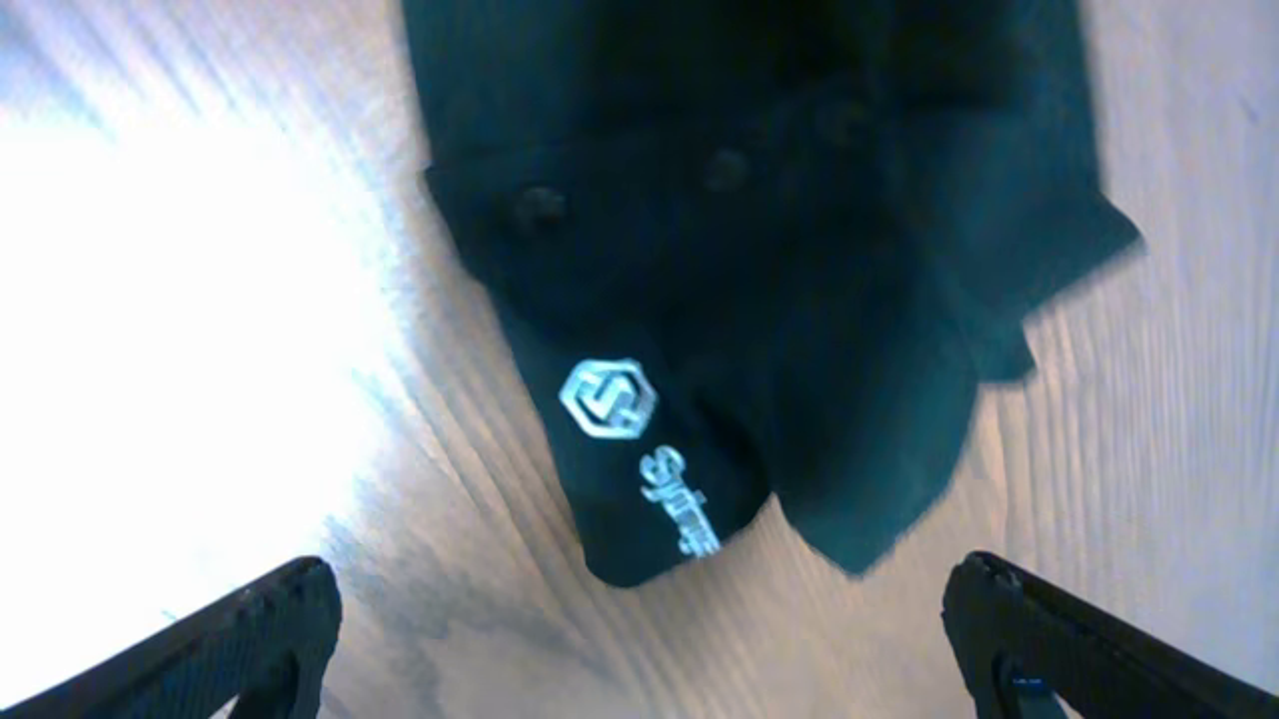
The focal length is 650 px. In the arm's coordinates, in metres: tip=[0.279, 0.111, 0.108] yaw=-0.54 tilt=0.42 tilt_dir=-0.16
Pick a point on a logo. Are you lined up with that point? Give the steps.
Logo: pixel (606, 396)
Where the gripper would land: (494, 361)
Gap right in the picture ≈ 0.023 m
Gap up in the picture ≈ -0.001 m
Picture right, in the arm's axes = (cos(yaw), sin(yaw)) = (cos(-0.54), sin(-0.54)) = (0.858, -0.514)
Picture up, in the arm's axes = (-sin(yaw), cos(yaw)) = (0.514, 0.858)
Move = gap right * picture right + gap up * picture up = 0.023 * (0.858, -0.514) + (-0.001) * (0.514, 0.858) = (0.019, -0.013) m
Goal = tip + move = (0.279, 0.111) + (0.019, -0.013) = (0.298, 0.098) m
Length of the move = sqrt(0.019^2 + (-0.013)^2) = 0.023 m
Lined up (within 0.02 m)? 0.023 >= 0.02, so no
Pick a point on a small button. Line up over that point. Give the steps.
Small button: pixel (540, 202)
Where the gripper would land: (494, 361)
Gap right in the picture ≈ 0.010 m
Gap up in the picture ≈ 0.048 m
Picture right, in the arm's axes = (cos(yaw), sin(yaw)) = (cos(-0.54), sin(-0.54)) = (0.858, -0.514)
Picture up, in the arm's axes = (-sin(yaw), cos(yaw)) = (0.514, 0.858)
Move = gap right * picture right + gap up * picture up = 0.010 * (0.858, -0.514) + 0.048 * (0.514, 0.858) = (0.033, 0.036) m
Goal = tip + move = (0.279, 0.111) + (0.033, 0.036) = (0.312, 0.147) m
Length of the move = sqrt(0.033^2 + 0.036^2) = 0.049 m
Lined up before the move (within 0.02 m)? 0.049 >= 0.02, so no
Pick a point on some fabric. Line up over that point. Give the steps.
Fabric: pixel (766, 252)
Where the gripper would land: (494, 361)
Gap right in the picture ≈ 0.069 m
Gap up in the picture ≈ 0.034 m
Picture right, in the arm's axes = (cos(yaw), sin(yaw)) = (cos(-0.54), sin(-0.54)) = (0.858, -0.514)
Picture up, in the arm's axes = (-sin(yaw), cos(yaw)) = (0.514, 0.858)
Move = gap right * picture right + gap up * picture up = 0.069 * (0.858, -0.514) + 0.034 * (0.514, 0.858) = (0.077, -0.006) m
Goal = tip + move = (0.279, 0.111) + (0.077, -0.006) = (0.356, 0.105) m
Length of the move = sqrt(0.077^2 + (-0.006)^2) = 0.077 m
Lined up before the move (within 0.02 m)? 0.077 >= 0.02, so no
